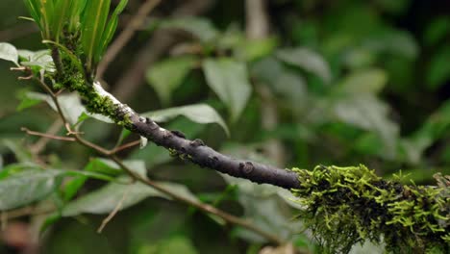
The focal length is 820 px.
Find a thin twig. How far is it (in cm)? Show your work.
Location: (164, 190)
Edges: (39, 82), (282, 243)
Span in the image = sqrt((282 - 39)^2 + (243 - 82)^2) = 291 px
True span ≈ 19.3 cm
Distance = focal length * true span / span in the image = 820 * 19.3 / 291 = 54.4 cm
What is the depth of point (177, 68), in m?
0.713
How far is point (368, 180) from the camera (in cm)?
37.1
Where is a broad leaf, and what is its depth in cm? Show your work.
Location: (120, 194)
Edges: (63, 208), (185, 187)
Span in the image = sqrt((185 - 63)^2 + (208 - 187)^2) = 124 px
True span ≈ 7.9 cm
Distance = focal length * true span / span in the image = 820 * 7.9 / 124 = 52.2 cm
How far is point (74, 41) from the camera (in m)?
0.389
